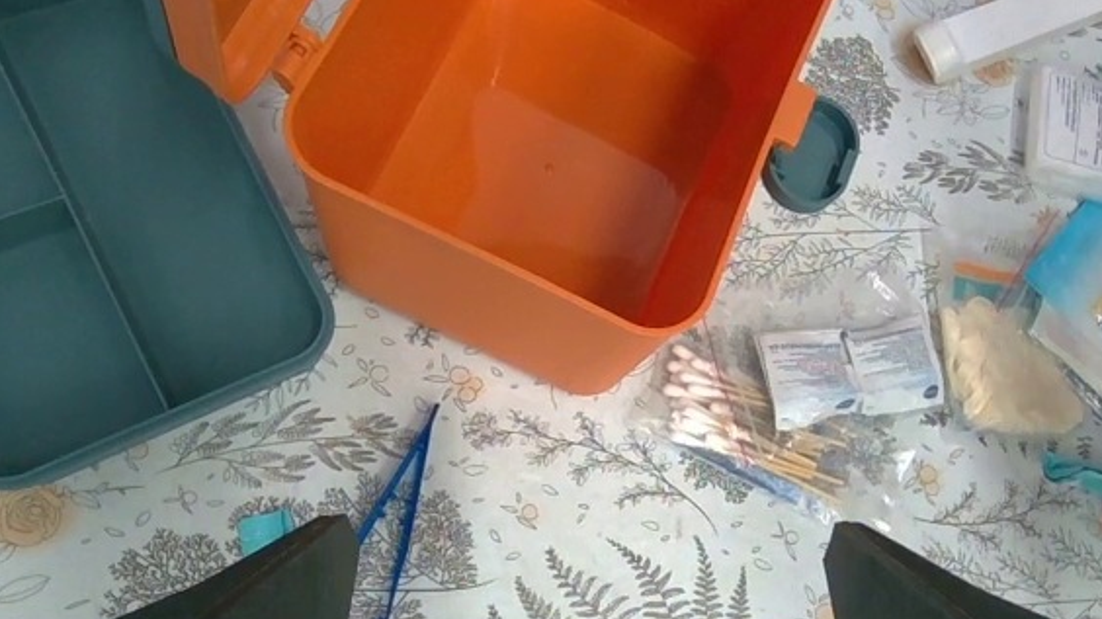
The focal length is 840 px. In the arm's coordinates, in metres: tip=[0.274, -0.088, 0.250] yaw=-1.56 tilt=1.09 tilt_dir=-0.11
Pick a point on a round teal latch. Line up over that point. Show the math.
Round teal latch: at (805, 172)
Spot straight below the gripper: (478, 579)
Offset right in the picture ≈ 0.115 m
Offset up in the picture ≈ 0.157 m
Picture right, in the arm's axes = (cos(yaw), sin(yaw)) = (cos(-1.56), sin(-1.56)) = (0.011, -1.000)
Picture up, in the arm's axes = (-sin(yaw), cos(yaw)) = (1.000, 0.011)
Move = offset right × picture right + offset up × picture up = 0.115 × (0.011, -1.000) + 0.157 × (1.000, 0.011) = (0.158, -0.113) m
Goal = tip + move = (0.274, -0.088) + (0.158, -0.113) = (0.432, -0.201) m
Distance to move = √(0.158² + (-0.113)²) = 0.194 m
Already lined up (within 0.02 m)? 0.194 ≥ 0.02, so no
